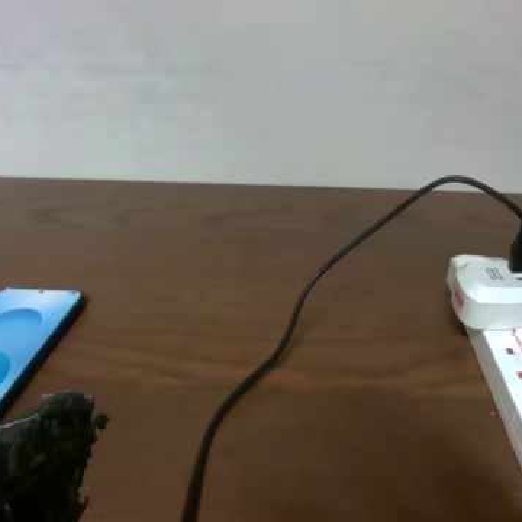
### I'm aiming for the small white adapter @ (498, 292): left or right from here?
Confirmed: right.

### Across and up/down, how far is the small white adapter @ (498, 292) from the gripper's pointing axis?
Move 5.1 inches right and 3.4 inches down.

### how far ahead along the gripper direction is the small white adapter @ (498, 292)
Still 8.6 inches.

